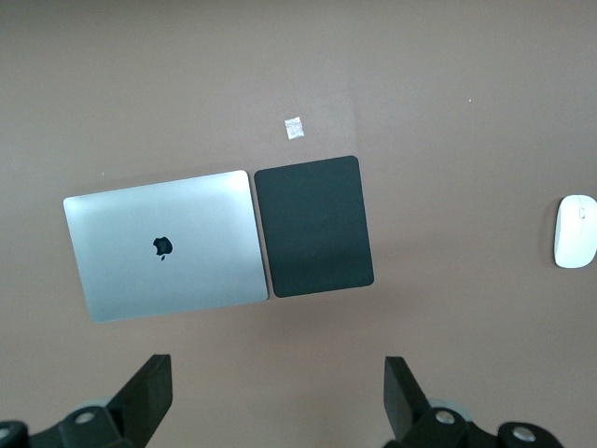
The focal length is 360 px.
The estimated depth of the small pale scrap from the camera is 54.9 cm.
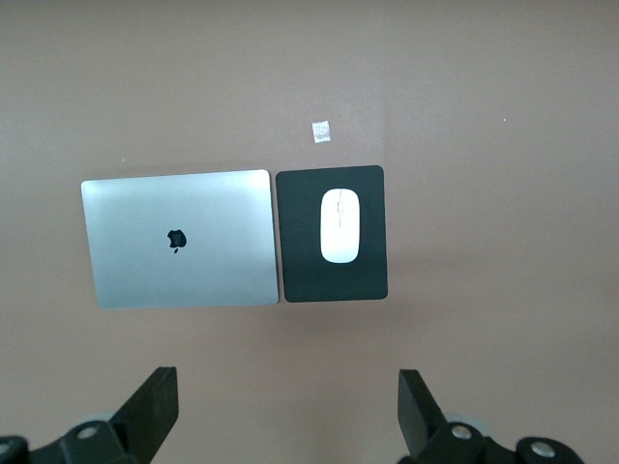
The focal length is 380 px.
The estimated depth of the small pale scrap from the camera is 55.4 cm.
